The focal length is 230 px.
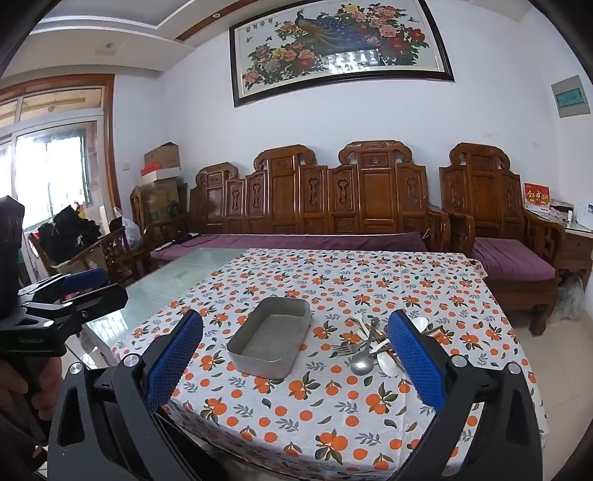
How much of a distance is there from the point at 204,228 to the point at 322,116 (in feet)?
4.863

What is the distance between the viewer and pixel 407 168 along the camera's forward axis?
1359 millimetres

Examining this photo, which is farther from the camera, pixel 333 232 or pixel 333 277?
pixel 333 232

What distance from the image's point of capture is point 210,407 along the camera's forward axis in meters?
0.313

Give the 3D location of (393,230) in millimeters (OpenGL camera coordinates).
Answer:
(664, 129, -1441)

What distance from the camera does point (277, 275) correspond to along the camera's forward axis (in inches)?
31.72

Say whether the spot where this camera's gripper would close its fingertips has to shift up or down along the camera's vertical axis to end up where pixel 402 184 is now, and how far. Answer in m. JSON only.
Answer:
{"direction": "up", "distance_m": 0.479}

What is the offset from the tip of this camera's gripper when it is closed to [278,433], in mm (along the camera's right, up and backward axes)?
(-28, -246, -136)

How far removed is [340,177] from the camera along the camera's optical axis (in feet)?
5.120

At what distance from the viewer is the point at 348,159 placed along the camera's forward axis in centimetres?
152.2

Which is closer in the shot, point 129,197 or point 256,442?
point 256,442

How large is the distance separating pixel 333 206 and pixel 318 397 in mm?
1408

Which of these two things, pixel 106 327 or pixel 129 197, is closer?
pixel 106 327

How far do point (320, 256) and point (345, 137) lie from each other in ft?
3.467

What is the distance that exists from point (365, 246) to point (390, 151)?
0.713 m

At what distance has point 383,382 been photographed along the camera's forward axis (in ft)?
1.100

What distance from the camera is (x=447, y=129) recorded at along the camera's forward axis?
118.2cm

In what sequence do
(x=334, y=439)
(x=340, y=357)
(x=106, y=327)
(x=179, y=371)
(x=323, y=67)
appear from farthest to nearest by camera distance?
(x=323, y=67) → (x=106, y=327) → (x=340, y=357) → (x=334, y=439) → (x=179, y=371)

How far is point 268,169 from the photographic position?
5.780 feet

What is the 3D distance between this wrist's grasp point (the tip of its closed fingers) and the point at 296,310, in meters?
0.443

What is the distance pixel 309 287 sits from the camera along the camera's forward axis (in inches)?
27.68

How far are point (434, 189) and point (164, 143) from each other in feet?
9.164

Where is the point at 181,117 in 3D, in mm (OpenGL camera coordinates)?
(-1245, 1447, -1970)

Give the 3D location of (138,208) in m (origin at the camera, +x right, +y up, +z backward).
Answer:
(-1.557, 0.406, -1.853)

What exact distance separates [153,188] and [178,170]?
14.14 inches

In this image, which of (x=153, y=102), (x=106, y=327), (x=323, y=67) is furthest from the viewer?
(x=153, y=102)

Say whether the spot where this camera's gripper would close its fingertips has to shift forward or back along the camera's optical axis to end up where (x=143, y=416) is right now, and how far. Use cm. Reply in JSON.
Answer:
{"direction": "back", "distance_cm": 8.7}
